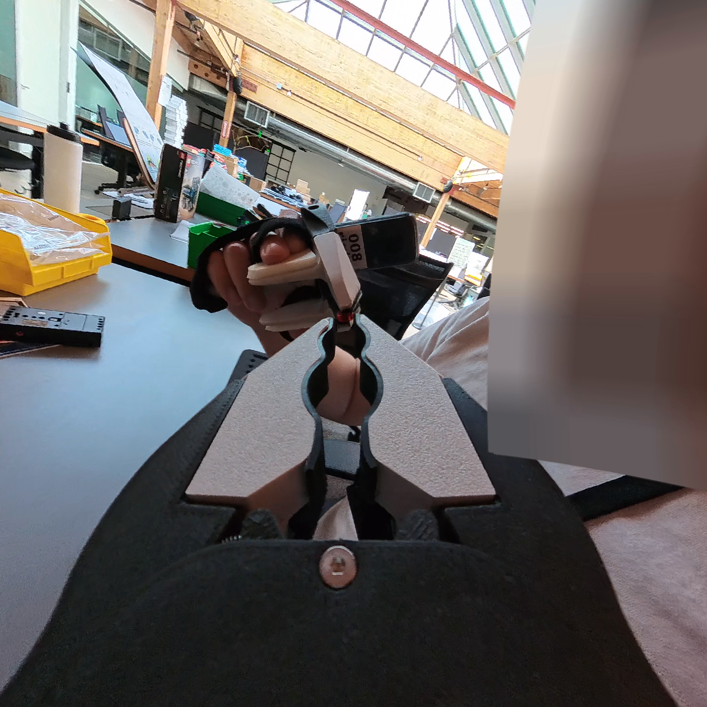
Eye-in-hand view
<question>Ranking the table at (126,378) and the spot at (28,36) by distance from the camera, which comes out farther?</question>
<answer>I'd go with the spot at (28,36).</answer>
<question>Ranking the spot at (462,402) and the yellow bin at (33,256) by distance from the camera, which comes out farther?</question>
<answer>I'd go with the yellow bin at (33,256).</answer>
<question>Ranking the spot at (704,648) and the spot at (417,304) by distance from the camera, which comes out farther?</question>
<answer>I'd go with the spot at (417,304).</answer>
<question>Ranking the spot at (429,420) and the spot at (94,275) by distance from the camera, which comes out farther?</question>
<answer>I'd go with the spot at (94,275).</answer>
<question>distance the table at (126,378) and the yellow bin at (33,256)</question>
<answer>I'd say 0.265 m.</answer>
<question>What's the camera's distance to the spot at (81,407)?</question>
<answer>Depth: 0.362 m.</answer>
<question>what is distance between the spot at (28,36) and the spot at (704,648)</question>
<answer>Close to 7.364 m.</answer>
